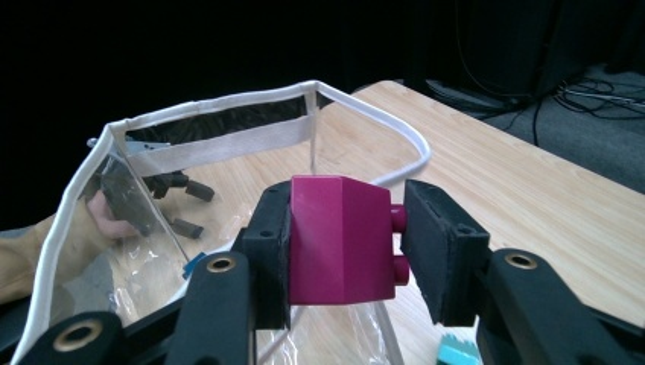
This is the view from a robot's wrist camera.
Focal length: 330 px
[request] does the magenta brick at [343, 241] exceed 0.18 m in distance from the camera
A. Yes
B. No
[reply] B.
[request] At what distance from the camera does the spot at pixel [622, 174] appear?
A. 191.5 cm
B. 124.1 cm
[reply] B.
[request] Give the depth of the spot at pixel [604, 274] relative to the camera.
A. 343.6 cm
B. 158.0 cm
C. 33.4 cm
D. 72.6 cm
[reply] C.
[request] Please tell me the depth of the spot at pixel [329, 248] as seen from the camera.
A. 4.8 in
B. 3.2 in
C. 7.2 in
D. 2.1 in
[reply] B.
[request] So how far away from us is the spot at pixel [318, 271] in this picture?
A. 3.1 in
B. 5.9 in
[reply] A.
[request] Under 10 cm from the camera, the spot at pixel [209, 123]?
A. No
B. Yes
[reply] A.
